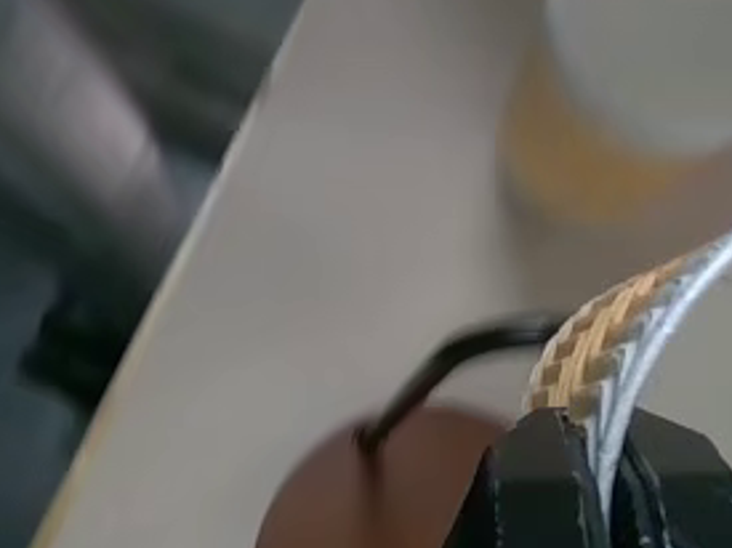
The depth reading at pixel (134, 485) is 29.8 cm.
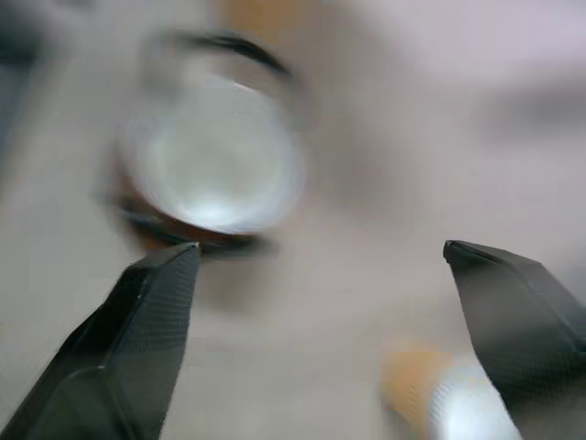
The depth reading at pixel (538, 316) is 6.6 cm.
